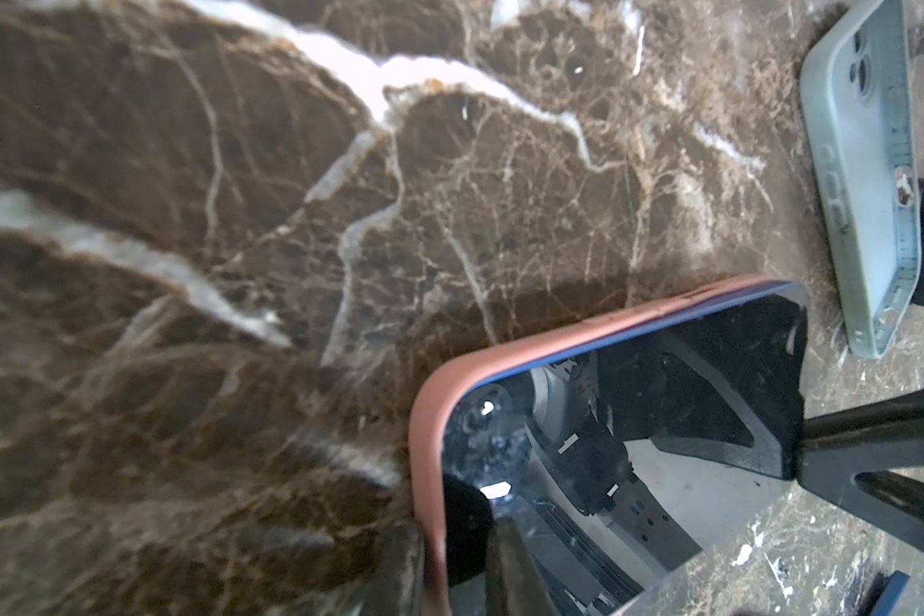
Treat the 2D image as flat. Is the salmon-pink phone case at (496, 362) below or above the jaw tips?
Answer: Above.
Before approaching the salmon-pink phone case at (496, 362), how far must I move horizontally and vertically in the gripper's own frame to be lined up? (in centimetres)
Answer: Right by 1.0 cm, up by 3.3 cm.
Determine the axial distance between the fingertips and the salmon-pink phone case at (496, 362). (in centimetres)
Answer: 1.5 cm.
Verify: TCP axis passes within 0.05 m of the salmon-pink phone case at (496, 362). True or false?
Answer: True.
